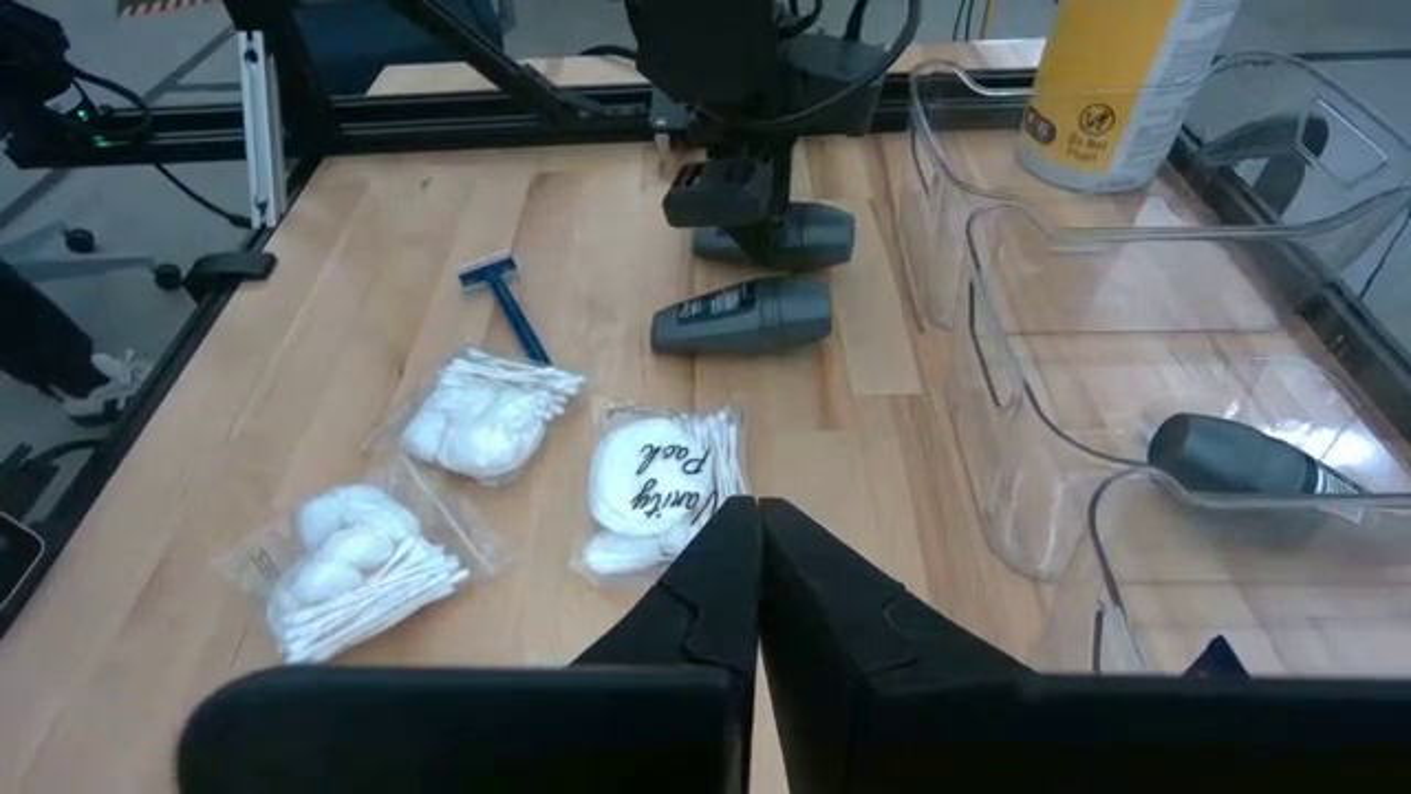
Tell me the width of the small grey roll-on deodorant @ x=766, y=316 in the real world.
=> 4.1 cm
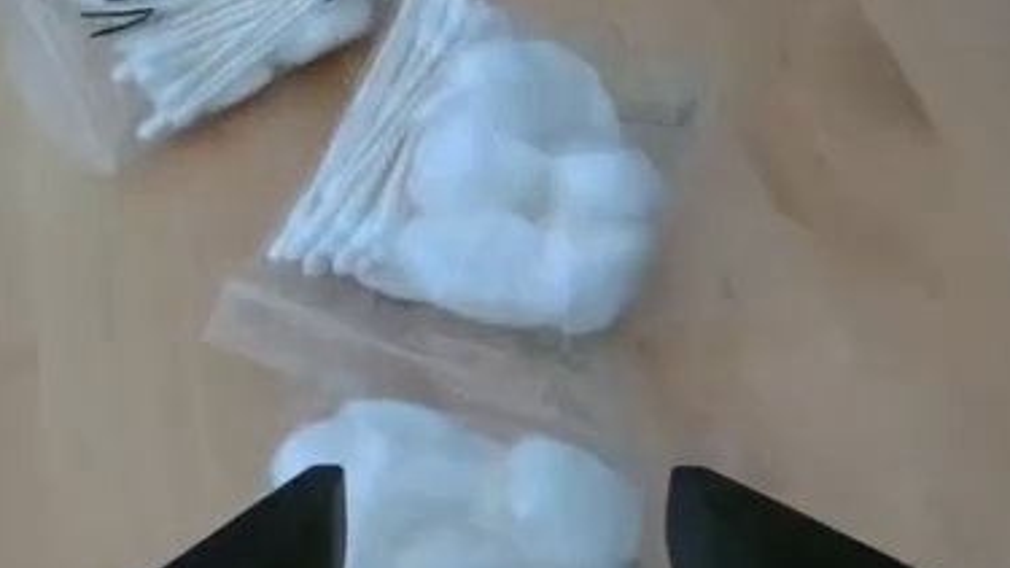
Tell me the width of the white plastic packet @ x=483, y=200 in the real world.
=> 8.2 cm
